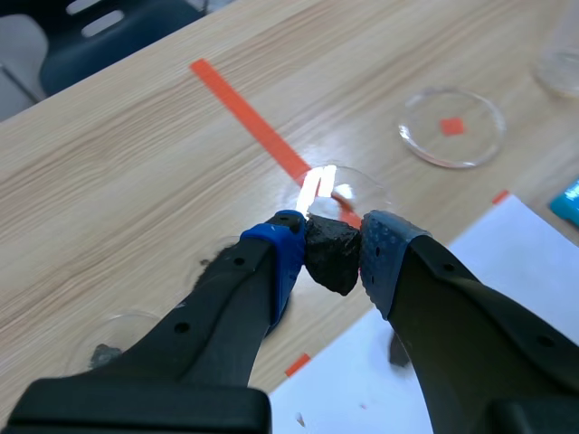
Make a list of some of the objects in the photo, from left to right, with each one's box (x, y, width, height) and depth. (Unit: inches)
dark blue chair: [0, 0, 204, 95]; 33.7 in
clear petri dish: [65, 312, 95, 63]; 10.5 in
red tape strip: [190, 59, 171, 169]; 13.6 in
clear petri dish: [195, 236, 45, 33]; 11.5 in
white paper sheet: [271, 196, 308, 238]; 9.6 in
clear petri dish: [280, 165, 113, 55]; 12.3 in
red tape strip: [285, 354, 26, 23]; 10.0 in
clear petri dish: [399, 87, 107, 81]; 13.3 in
clear petri dish: [534, 48, 45, 50]; 13.9 in

